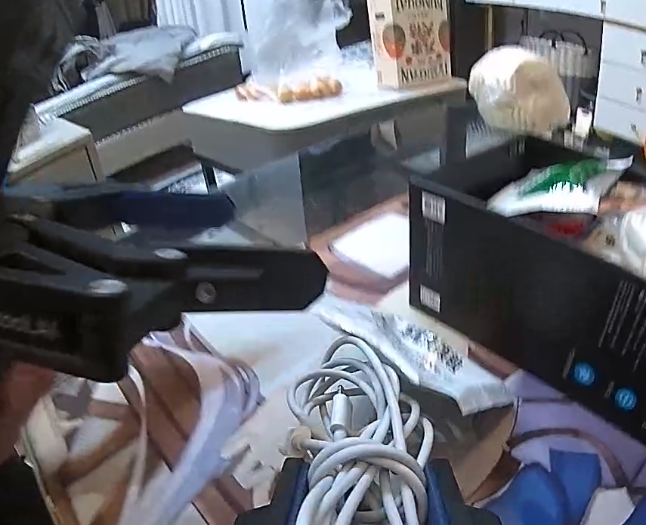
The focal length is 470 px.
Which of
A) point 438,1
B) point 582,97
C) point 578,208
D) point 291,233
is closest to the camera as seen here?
point 578,208

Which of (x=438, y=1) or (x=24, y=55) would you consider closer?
(x=24, y=55)

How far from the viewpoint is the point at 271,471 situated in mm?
169

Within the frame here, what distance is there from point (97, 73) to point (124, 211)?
175.5 centimetres

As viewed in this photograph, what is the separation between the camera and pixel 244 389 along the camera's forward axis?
20.9 centimetres

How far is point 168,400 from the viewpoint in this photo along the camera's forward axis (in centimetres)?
20.8

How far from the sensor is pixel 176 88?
5.425 ft

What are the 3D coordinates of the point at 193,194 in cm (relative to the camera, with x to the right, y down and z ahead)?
(-6.3, -3.5, 21.9)

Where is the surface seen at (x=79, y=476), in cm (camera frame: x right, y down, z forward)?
(-11.4, 9.0, 17.4)

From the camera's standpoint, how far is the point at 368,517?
0.341 feet

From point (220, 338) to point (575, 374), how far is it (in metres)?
0.176

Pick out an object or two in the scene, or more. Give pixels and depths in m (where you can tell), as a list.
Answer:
- white packet (405,344)
- black box (609,322): 0.150 m

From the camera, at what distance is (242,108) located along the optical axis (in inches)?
43.70

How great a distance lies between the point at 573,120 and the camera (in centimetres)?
52.7

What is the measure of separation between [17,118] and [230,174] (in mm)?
1067

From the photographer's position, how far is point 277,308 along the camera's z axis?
0.427ft

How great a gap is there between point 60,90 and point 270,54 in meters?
1.057

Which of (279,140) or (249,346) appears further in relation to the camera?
(279,140)
